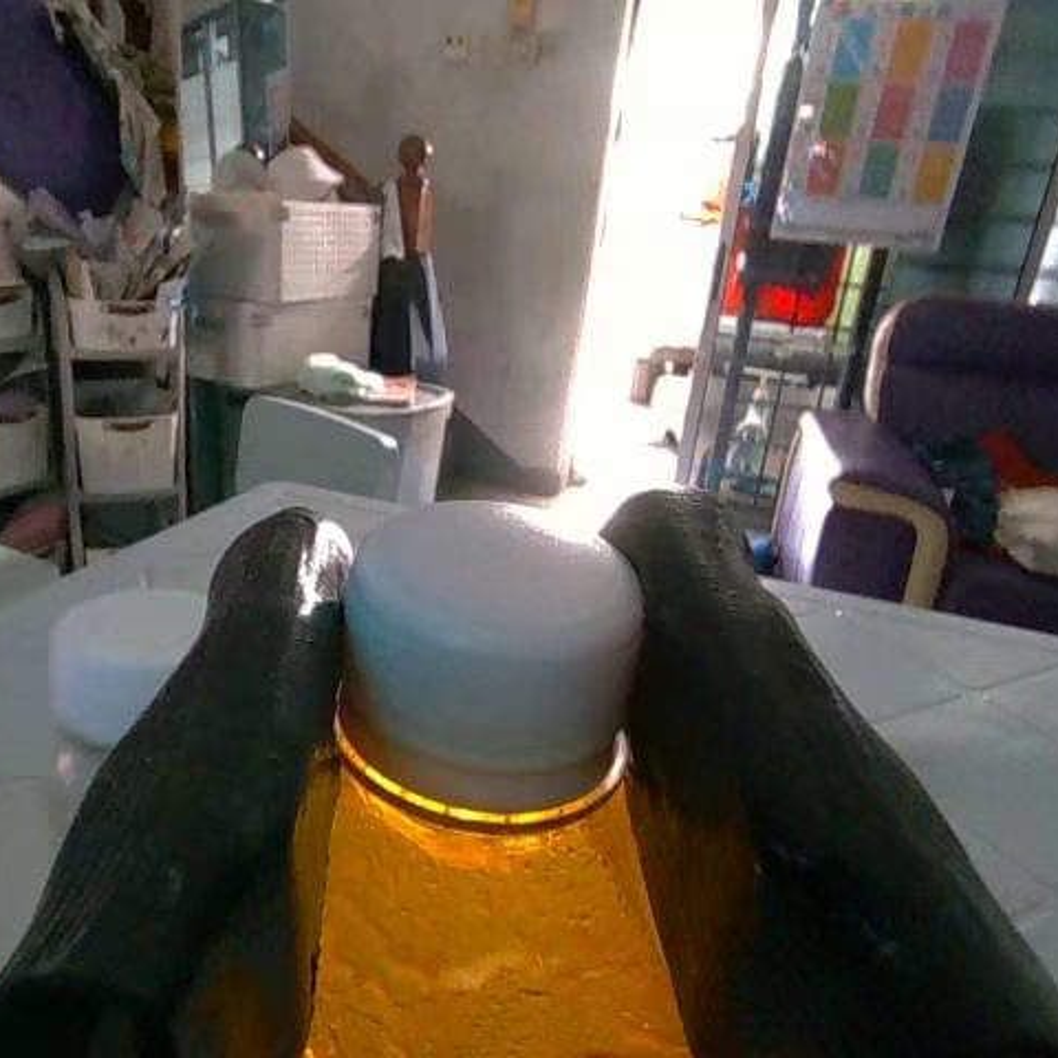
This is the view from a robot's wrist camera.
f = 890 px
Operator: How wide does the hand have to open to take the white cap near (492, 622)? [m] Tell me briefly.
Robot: It's about 0.025 m across.
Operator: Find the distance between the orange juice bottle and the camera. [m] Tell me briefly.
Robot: Its depth is about 0.085 m.
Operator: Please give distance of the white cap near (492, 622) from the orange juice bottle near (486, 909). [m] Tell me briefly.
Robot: approx 0.031 m
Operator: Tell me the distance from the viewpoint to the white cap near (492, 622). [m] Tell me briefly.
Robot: Approximately 0.074 m.
